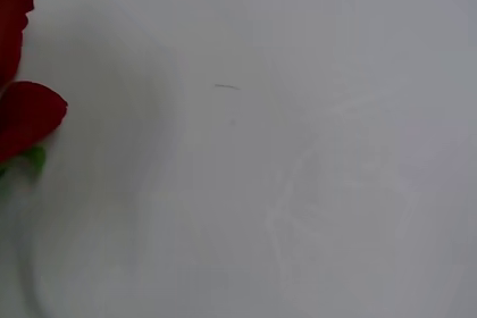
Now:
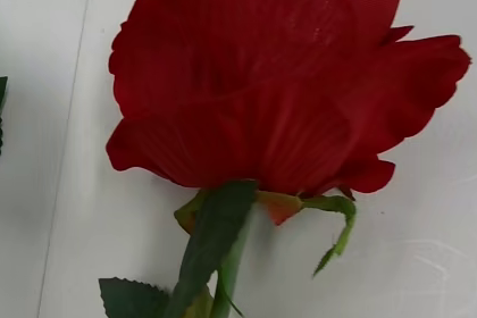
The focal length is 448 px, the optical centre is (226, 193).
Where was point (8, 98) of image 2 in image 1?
out of view
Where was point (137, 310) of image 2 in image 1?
out of view
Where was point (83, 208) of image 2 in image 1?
out of view
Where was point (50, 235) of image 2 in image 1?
out of view
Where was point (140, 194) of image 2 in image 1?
out of view
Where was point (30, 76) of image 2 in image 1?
out of view
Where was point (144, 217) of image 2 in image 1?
out of view
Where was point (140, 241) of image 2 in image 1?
out of view
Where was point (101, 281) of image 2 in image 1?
out of view
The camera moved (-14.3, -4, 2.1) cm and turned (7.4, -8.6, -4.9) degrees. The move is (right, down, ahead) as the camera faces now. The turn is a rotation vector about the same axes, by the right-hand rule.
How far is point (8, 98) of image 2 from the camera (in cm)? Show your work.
Same point in image 1: out of view, so can't triangulate
Depth: about 16.4 cm
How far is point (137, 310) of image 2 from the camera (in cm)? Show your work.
Same point in image 1: out of view, so can't triangulate
Depth: about 14.8 cm
